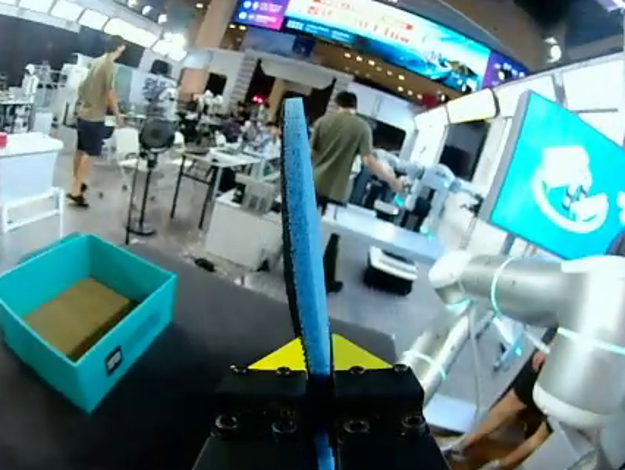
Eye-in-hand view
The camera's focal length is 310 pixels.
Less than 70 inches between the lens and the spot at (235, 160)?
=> No.
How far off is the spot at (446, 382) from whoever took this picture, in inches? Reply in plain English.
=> The z-distance from the camera to the spot at (446, 382) is 75.7 inches.
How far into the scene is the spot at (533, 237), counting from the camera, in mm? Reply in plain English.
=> Seen from the camera, the spot at (533, 237) lies at a depth of 1181 millimeters.
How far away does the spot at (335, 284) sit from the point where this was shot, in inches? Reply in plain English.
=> The spot at (335, 284) has a depth from the camera of 112.9 inches.
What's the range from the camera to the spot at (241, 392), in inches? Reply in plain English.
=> Relative to the camera, the spot at (241, 392) sits at a depth of 3.1 inches.
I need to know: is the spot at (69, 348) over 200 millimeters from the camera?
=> Yes.
